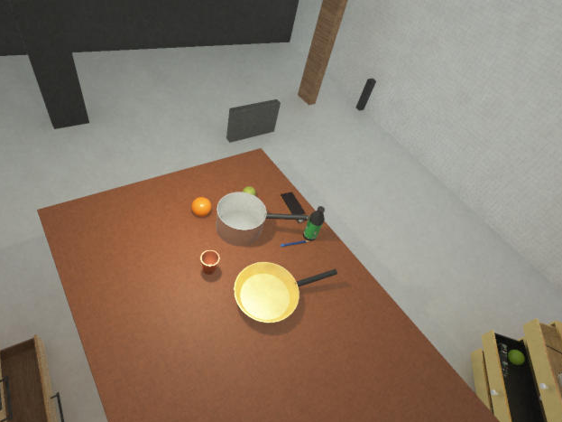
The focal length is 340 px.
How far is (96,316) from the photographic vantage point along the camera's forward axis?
1.103 m

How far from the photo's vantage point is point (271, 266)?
132.3cm

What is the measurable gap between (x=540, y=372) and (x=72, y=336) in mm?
2417

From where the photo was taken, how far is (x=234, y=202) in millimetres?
1473

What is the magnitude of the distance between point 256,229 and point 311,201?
1574mm

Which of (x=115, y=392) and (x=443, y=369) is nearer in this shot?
(x=115, y=392)

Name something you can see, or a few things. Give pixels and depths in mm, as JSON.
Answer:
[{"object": "bottle", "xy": [314, 224], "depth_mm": 1405}, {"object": "cup", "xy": [209, 259], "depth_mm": 1294}, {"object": "pan", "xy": [270, 291], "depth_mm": 1286}, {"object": "phone", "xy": [292, 203], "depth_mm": 1602}]

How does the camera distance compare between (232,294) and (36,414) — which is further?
(36,414)

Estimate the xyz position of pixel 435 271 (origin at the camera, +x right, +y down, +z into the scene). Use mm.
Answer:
(1198, 470, 2653)

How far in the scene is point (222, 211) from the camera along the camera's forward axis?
146.0cm

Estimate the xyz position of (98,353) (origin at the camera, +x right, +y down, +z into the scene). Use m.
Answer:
(-0.555, 0.434, 1.036)

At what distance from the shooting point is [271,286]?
1300mm

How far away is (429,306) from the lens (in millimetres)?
2430

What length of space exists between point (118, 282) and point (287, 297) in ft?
1.985

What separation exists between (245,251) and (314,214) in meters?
0.318

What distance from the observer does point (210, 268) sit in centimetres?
124.2

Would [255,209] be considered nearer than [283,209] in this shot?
Yes

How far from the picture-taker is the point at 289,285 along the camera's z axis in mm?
1306
